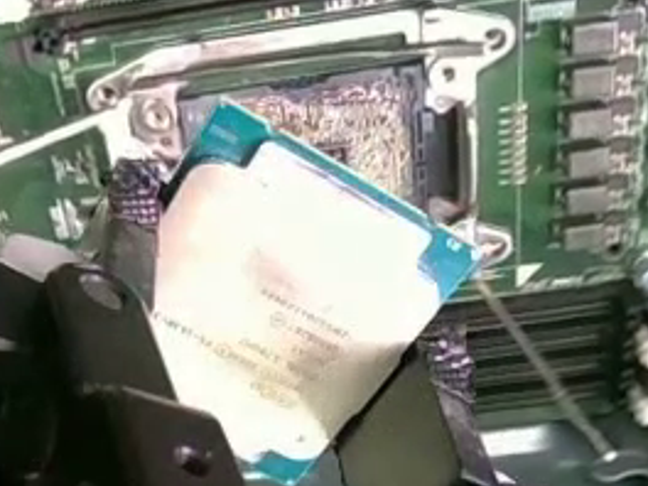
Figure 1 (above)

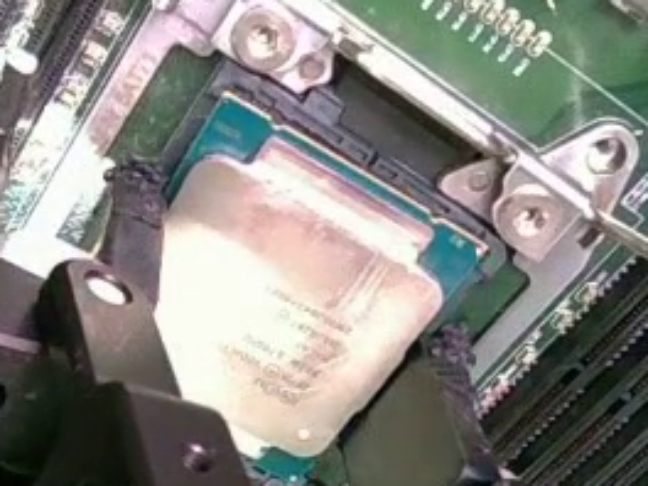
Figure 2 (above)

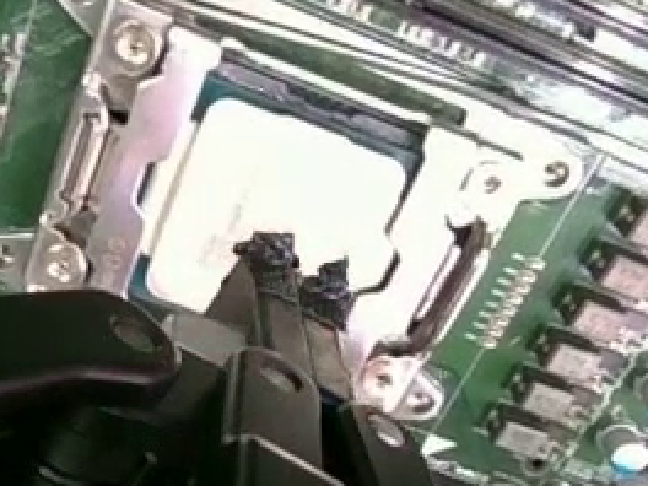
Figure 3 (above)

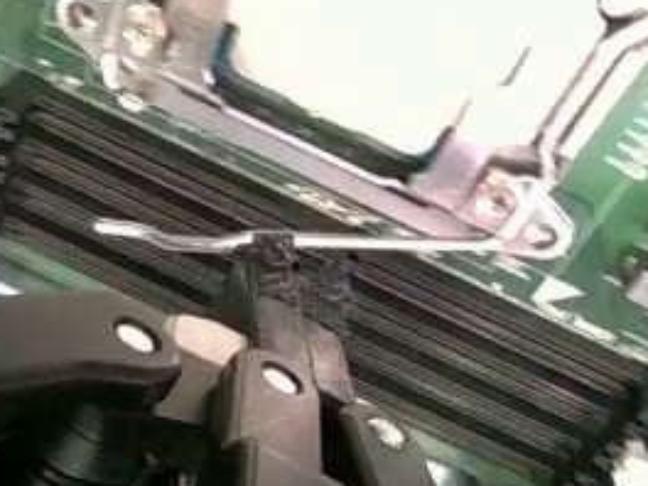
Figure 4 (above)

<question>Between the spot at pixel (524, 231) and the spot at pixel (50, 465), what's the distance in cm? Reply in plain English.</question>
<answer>Close to 11.1 centimeters.</answer>
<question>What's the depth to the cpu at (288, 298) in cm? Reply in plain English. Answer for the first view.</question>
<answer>Its depth is about 14.5 centimeters.</answer>
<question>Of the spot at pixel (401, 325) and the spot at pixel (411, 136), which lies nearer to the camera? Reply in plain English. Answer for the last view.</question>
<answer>The spot at pixel (411, 136) is closest.</answer>
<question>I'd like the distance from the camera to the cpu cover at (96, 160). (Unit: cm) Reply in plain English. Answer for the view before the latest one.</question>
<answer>The camera is 18.1 centimeters from the cpu cover at (96, 160).</answer>
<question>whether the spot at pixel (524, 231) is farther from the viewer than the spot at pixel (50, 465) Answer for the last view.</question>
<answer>yes</answer>
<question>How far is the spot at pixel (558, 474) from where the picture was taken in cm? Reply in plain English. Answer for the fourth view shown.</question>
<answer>About 21.4 centimeters.</answer>
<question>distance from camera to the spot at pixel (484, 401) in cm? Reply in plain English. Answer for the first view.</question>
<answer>Close to 29.5 centimeters.</answer>
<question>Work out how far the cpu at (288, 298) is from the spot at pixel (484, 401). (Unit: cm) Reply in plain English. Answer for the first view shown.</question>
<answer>I'd say 16.3 centimeters.</answer>
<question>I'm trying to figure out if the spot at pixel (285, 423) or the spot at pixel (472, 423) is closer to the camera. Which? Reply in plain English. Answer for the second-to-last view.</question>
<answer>The spot at pixel (285, 423) is nearer the lens.</answer>
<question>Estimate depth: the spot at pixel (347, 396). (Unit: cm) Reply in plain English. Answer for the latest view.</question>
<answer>It's roughly 13.1 centimeters from the lens.</answer>
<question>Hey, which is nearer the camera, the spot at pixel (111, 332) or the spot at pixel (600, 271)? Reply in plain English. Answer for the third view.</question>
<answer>It's the spot at pixel (111, 332).</answer>
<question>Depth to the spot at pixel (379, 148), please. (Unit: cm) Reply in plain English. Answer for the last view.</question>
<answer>Roughly 17.8 centimeters.</answer>
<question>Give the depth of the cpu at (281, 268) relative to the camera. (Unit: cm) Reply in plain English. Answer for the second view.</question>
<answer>I'd say 14.4 centimeters.</answer>
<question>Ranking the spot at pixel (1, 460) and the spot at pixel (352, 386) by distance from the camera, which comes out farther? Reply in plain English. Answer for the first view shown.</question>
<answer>The spot at pixel (352, 386) lies farther out.</answer>
